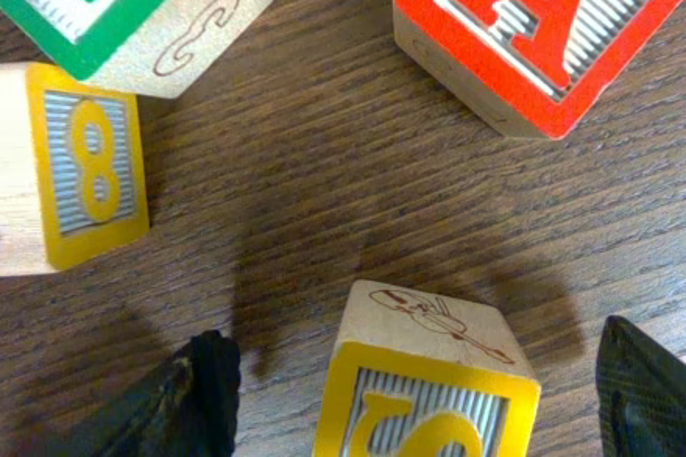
Tell me if the cube at (22, 189) is further right than the fingers. True or false? false
Tell me the distance between the camera and the cube at (22, 189). Use centimeters. 7.1
